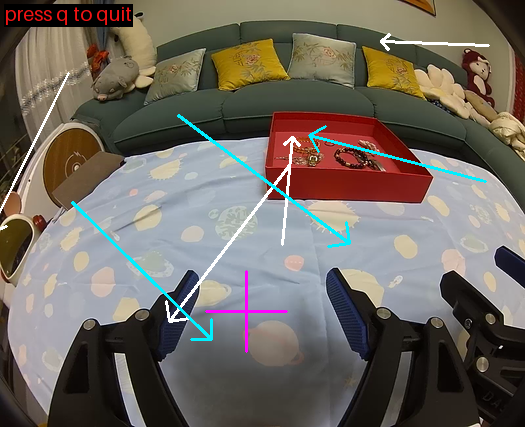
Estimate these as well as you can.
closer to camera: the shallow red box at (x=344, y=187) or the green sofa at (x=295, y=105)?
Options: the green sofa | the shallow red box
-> the shallow red box
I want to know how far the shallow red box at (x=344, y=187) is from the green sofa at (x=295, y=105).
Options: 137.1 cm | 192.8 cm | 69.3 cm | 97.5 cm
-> 69.3 cm
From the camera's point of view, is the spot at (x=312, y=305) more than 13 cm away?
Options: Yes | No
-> Yes
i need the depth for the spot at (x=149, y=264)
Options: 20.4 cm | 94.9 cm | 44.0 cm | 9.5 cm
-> 20.4 cm
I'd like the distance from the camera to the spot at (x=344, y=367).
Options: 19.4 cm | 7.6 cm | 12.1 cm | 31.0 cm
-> 12.1 cm
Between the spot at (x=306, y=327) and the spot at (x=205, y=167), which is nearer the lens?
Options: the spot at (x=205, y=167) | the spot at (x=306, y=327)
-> the spot at (x=306, y=327)
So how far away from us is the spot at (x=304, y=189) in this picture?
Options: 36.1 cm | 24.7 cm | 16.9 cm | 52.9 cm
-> 24.7 cm
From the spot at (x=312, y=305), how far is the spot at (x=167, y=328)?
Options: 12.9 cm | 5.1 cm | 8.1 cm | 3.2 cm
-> 12.9 cm
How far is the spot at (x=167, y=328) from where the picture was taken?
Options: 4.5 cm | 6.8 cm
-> 6.8 cm
